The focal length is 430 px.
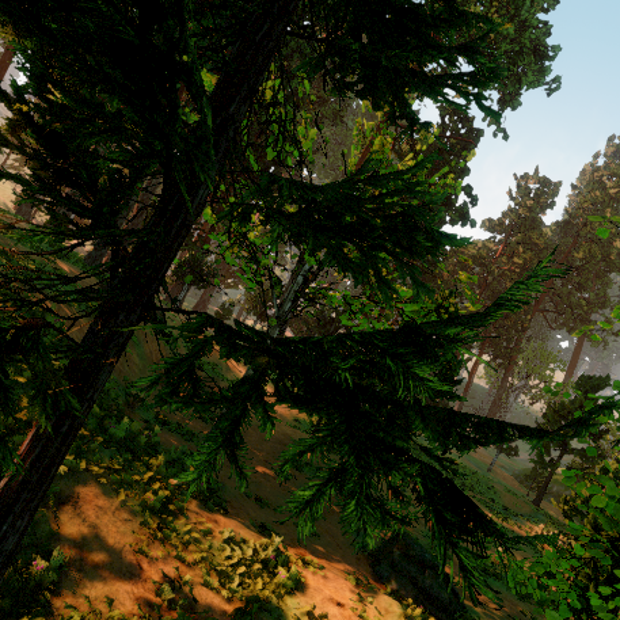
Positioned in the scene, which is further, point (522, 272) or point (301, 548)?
point (522, 272)

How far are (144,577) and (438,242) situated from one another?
7.13 meters

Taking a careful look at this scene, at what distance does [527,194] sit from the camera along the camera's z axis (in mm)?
55987

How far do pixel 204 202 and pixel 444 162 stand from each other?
3902 cm

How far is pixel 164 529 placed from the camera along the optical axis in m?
8.29

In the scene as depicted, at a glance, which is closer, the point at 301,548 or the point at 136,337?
the point at 301,548

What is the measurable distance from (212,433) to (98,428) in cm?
813

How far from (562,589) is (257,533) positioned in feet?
28.3

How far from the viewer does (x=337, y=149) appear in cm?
7233

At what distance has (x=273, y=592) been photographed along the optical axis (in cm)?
810

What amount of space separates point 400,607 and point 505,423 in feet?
25.4

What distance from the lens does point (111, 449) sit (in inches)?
367

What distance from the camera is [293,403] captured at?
298 cm

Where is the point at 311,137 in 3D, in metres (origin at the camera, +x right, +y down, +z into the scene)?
(0.08, -4.56, 11.75)

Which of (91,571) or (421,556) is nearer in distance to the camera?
(91,571)

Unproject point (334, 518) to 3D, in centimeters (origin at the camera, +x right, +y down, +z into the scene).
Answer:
(85, 695, 1414)

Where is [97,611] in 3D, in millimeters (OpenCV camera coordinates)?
(-2976, 4245, 6169)

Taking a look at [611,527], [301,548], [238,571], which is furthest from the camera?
[301,548]

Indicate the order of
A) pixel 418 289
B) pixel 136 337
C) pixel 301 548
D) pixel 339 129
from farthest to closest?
pixel 339 129 → pixel 136 337 → pixel 301 548 → pixel 418 289

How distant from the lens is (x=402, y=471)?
2.38 metres

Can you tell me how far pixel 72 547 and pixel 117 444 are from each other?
9.30ft

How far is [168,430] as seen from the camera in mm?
14967

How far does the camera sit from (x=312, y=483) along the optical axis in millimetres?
2247
